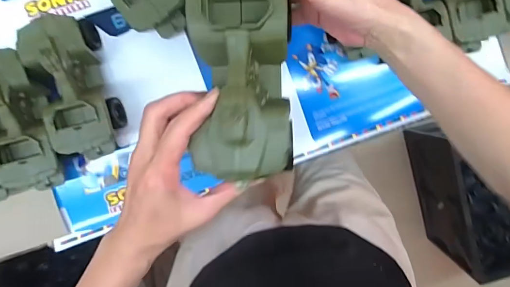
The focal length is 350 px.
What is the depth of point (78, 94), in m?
0.44
